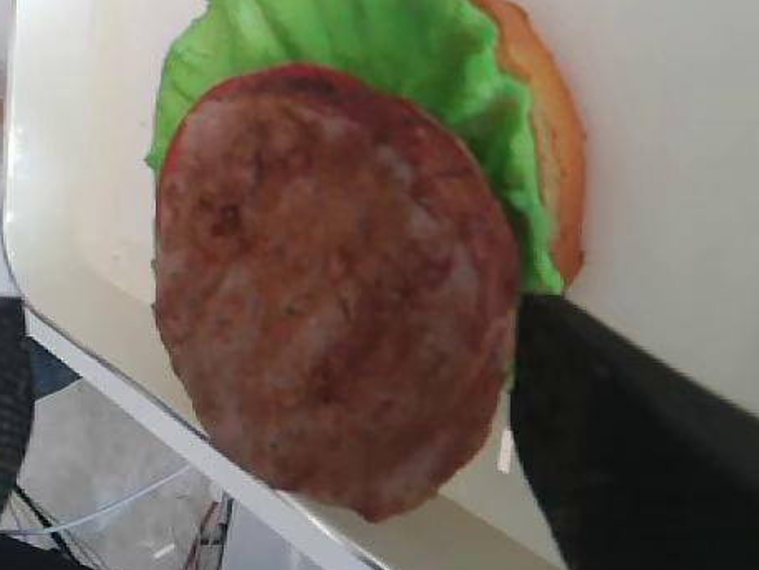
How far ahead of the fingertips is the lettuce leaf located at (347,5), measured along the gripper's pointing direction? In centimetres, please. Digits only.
7.7
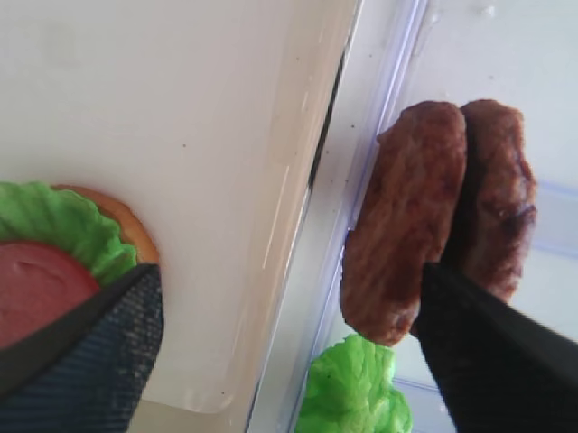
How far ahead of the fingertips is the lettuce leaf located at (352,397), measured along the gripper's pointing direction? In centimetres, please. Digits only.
6.9
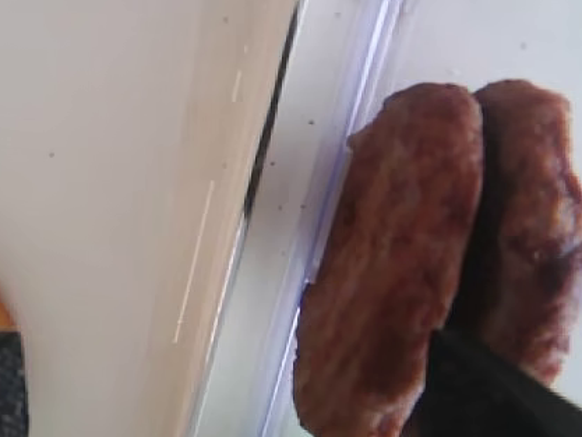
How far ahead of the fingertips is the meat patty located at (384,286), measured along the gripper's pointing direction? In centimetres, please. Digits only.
1.3
